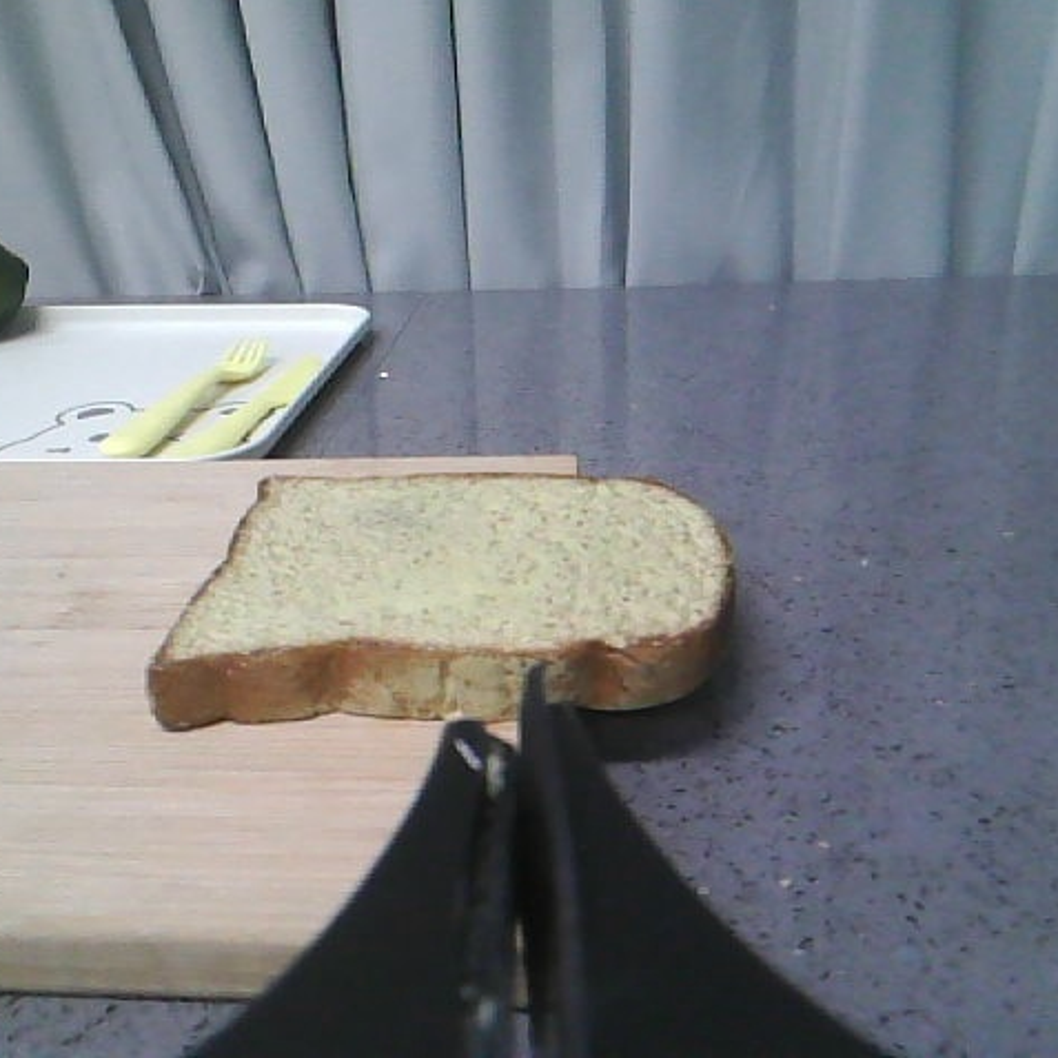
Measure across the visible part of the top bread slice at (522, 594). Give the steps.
Real size ≈ 14.0 cm
Opposite edges: (189, 604), (732, 589)
Apparent size = sqrt((732 - 189)^2 + (604 - 589)^2) = 543 px
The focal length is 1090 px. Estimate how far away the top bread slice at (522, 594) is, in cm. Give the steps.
Depth = focal length * real size / apparent size = 1090 * 14.0 / 543 = 28.1 cm
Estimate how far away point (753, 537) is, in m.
0.382
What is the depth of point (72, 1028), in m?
0.205
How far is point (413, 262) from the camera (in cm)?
76.7
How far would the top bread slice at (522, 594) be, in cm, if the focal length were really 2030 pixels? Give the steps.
Depth = focal length * real size / apparent size = 2030 * 14.0 / 543 = 52.3 cm
